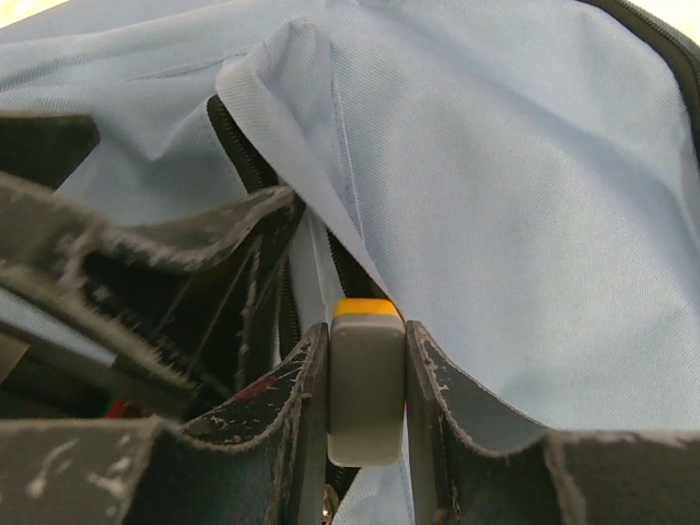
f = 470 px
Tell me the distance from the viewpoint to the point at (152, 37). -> The point at (152, 37) sits about 21.0cm away.
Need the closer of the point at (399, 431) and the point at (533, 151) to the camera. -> The point at (399, 431) sits closer.
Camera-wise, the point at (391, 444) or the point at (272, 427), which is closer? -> The point at (272, 427), I think.
